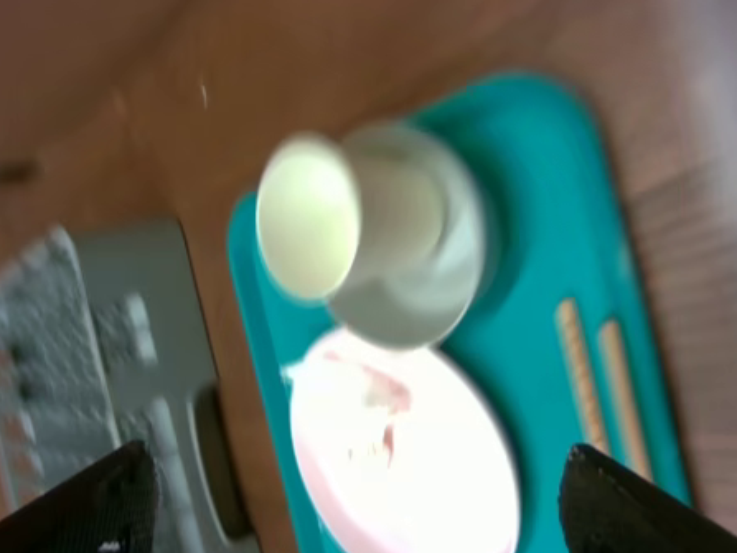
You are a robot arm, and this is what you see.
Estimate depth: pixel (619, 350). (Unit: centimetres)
25.6 cm.

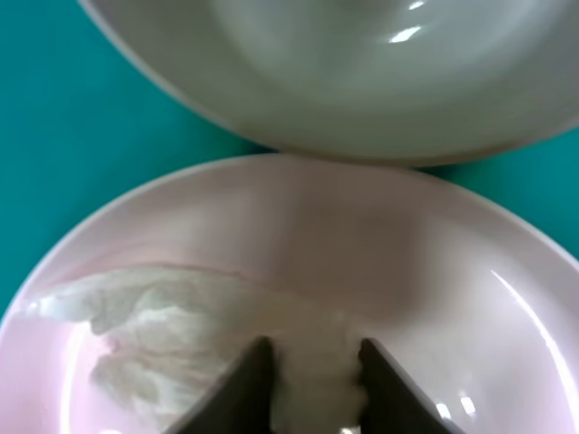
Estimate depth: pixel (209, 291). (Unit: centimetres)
11.0 cm.

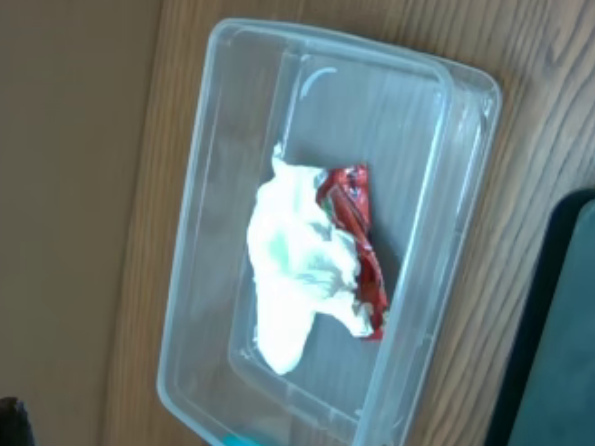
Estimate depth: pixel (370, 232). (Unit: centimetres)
47.1 cm.

